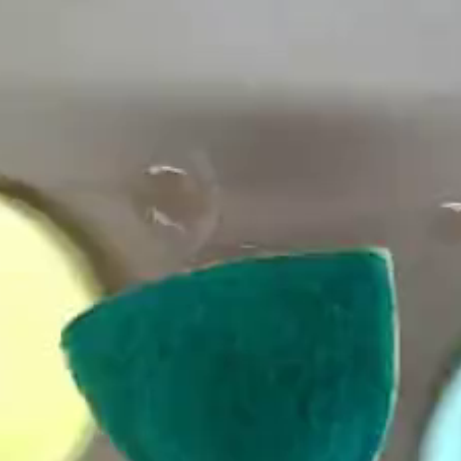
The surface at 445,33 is 0 cm above the tabletop.
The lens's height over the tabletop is 28 cm.
